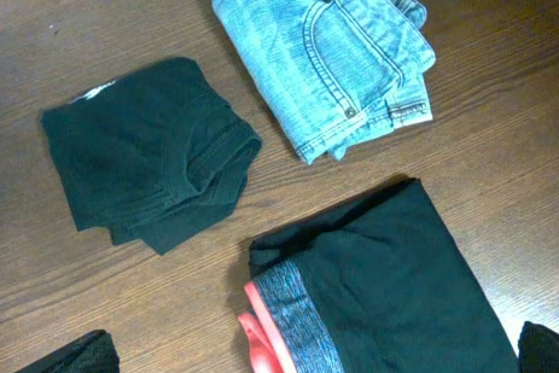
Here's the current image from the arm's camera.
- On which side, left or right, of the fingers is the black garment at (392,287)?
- Right, judging by the image.
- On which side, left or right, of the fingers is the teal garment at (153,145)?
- Left, judging by the image.
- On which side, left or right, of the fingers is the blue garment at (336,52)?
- Right, judging by the image.
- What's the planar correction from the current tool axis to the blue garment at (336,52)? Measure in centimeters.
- The sideways and vertical offset from the gripper's axis to the blue garment at (336,52) is 2.9 cm right and 5.3 cm up.
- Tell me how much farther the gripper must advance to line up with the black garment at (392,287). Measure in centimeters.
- Approx. 20.7 cm.
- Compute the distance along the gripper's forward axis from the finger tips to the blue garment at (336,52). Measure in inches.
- Still 12.0 in.
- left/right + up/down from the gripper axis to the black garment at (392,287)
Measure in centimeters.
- The gripper should go 7.7 cm right and 13.1 cm down.
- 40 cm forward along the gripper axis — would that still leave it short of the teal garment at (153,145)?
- No.
